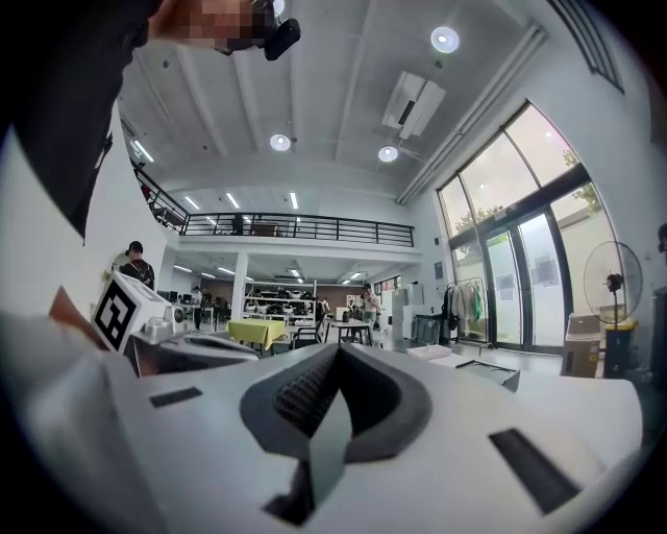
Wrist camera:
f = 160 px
Prompt: the camera and pixel <417, 302> less than 10 meters apart?
(a) No
(b) Yes
Response: b

Prompt: Find which of pixel <391, 189> and pixel <440, 180> lies farther from the camera.
(a) pixel <440, 180>
(b) pixel <391, 189>
Response: b

Prompt: In terms of distance to the camera, which is greater: pixel <480, 269> or pixel <292, 302>?
(a) pixel <292, 302>
(b) pixel <480, 269>
Response: a

Prompt: What's the camera's distance to pixel <241, 246>?
(a) 4.01 meters
(b) 1.88 meters
Response: a

